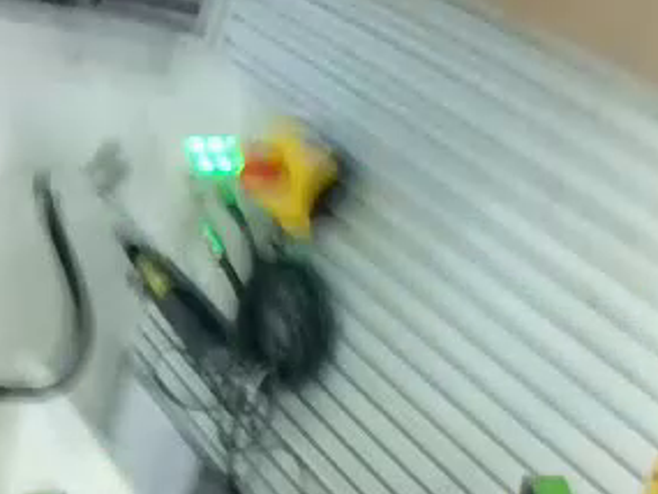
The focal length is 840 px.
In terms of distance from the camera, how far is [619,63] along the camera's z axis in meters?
0.484

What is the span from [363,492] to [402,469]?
0.060 meters

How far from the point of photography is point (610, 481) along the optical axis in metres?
0.629

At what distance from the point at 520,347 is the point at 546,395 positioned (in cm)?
4.7

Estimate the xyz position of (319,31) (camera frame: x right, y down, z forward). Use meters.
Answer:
(-0.008, -0.227, 0.866)

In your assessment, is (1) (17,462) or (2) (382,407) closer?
(2) (382,407)

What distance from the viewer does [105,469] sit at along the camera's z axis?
1009mm

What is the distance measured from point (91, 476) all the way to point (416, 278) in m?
0.538

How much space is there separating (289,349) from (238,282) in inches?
3.66

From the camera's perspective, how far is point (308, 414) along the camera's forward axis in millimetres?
880

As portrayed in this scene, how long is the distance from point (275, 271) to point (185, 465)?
316 millimetres

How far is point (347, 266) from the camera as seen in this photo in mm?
839

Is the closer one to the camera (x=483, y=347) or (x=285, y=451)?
(x=483, y=347)

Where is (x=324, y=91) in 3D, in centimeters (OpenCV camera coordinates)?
(-0.4, -16.1, 85.8)

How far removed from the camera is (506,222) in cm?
70.5

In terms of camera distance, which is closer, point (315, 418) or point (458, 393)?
point (458, 393)

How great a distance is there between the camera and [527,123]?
2.258 ft

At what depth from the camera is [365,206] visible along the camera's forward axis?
0.822 m

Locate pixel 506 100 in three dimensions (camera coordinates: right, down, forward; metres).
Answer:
(0.153, -0.125, 0.702)

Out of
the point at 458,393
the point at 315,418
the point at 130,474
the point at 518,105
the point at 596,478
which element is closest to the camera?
the point at 596,478

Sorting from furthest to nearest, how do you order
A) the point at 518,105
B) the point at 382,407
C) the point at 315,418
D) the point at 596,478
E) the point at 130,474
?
the point at 130,474 > the point at 315,418 > the point at 382,407 > the point at 518,105 > the point at 596,478

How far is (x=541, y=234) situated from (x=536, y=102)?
0.109m

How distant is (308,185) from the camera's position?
2.646 feet
